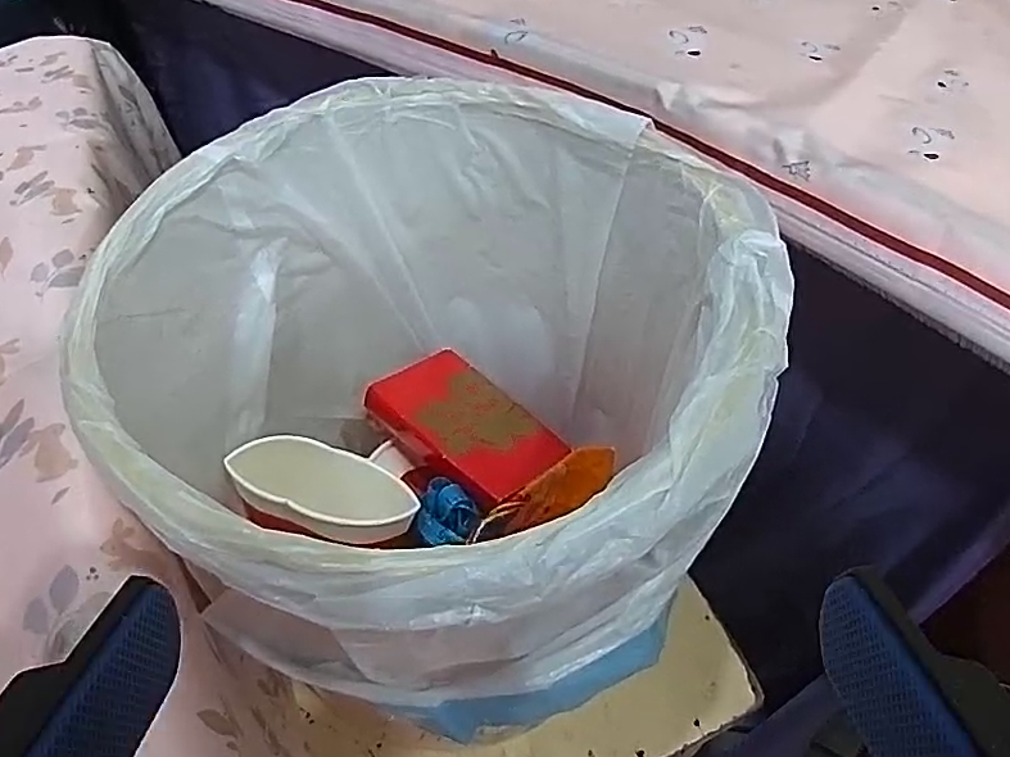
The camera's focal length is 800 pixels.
**Please estimate the real-world length of the red paper carton located at (449, 418), taking its longest visible dimension. Use a full sentence.**
From one end to the other, the red paper carton located at (449, 418) is roughly 0.088 m.

